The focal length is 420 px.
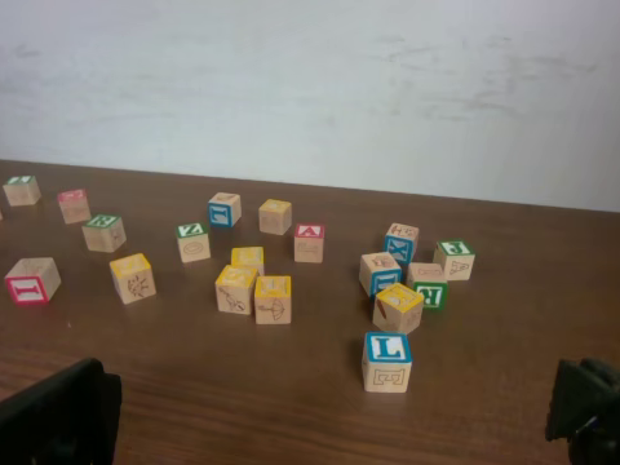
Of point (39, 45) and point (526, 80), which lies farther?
point (39, 45)

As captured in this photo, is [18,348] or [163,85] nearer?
[18,348]

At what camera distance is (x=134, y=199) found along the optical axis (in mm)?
588

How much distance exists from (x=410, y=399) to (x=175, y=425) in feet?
0.536

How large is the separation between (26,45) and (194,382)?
58.6 cm

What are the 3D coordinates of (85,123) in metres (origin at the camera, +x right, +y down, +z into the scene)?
(-0.351, -0.171, 0.655)

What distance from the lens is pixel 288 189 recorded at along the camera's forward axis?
2.056 feet

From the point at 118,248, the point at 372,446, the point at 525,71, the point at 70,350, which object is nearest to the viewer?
the point at 372,446

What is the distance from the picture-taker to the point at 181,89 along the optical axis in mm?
602

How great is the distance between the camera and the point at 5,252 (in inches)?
18.12

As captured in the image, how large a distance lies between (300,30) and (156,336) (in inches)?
16.09

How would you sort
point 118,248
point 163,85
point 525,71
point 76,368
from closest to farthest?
point 76,368 < point 118,248 < point 525,71 < point 163,85

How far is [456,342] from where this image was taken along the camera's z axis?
35.1 cm

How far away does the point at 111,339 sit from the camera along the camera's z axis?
348 mm

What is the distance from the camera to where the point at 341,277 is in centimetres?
43.2

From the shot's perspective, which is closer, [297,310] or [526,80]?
[297,310]

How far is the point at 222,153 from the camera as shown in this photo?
640 millimetres

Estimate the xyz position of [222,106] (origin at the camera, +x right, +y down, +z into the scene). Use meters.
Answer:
(-0.125, -0.181, 0.604)

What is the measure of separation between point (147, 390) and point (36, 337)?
12.1 centimetres

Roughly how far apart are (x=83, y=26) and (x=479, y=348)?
641 mm

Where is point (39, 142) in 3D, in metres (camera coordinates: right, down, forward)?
(-0.445, -0.148, 0.688)

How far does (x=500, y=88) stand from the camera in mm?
526

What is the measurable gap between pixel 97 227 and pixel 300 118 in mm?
301
